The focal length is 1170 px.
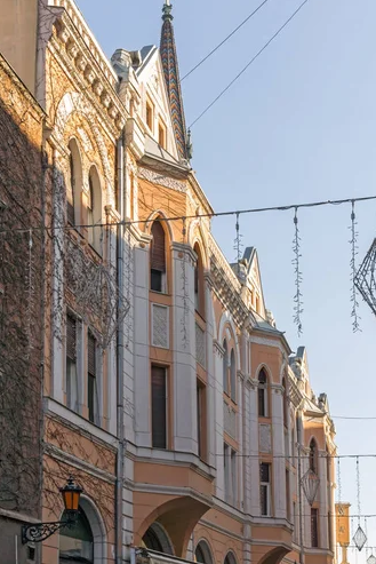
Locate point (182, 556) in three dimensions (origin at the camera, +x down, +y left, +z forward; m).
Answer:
(7.18, 0.15, 30.63)

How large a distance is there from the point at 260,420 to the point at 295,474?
9117 millimetres

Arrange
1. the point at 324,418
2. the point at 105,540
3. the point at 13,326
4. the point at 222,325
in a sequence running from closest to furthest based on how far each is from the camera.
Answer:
1. the point at 13,326
2. the point at 105,540
3. the point at 222,325
4. the point at 324,418

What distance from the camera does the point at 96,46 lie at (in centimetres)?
2685

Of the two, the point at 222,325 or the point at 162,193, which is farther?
the point at 222,325

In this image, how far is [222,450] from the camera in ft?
126

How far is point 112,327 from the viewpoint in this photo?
25951mm

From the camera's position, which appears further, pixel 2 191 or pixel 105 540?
pixel 105 540

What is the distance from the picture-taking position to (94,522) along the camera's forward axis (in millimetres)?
25016

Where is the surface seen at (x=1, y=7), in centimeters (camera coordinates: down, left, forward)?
(-565, 384, 2428)

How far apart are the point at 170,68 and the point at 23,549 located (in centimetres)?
2948

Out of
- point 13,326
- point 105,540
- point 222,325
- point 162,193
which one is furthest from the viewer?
point 222,325

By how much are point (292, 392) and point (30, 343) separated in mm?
33634

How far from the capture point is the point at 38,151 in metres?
22.8

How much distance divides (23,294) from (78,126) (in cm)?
554

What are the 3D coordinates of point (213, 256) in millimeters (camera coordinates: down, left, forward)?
(-797, -797, 37241)

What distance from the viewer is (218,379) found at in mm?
37328

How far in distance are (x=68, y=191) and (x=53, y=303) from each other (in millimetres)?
3153

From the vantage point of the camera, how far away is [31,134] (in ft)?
73.7

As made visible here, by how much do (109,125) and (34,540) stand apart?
11.1 meters

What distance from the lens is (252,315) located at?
4490 cm

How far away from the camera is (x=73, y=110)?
2510 centimetres

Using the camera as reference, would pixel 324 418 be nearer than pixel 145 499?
No
